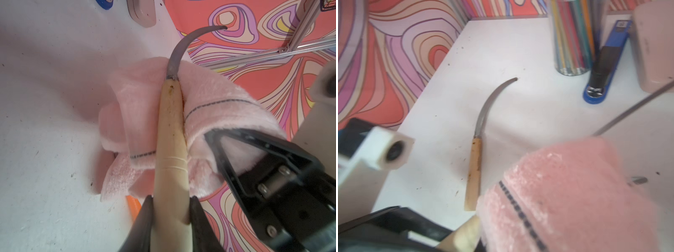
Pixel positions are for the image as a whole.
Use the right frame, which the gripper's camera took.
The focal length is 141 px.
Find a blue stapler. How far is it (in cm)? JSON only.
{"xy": [604, 65], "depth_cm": 21.7}
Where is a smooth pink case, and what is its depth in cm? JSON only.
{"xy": [668, 43], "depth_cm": 21.7}
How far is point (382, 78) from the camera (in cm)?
45.3
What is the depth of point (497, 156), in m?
0.292
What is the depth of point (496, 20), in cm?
48.5
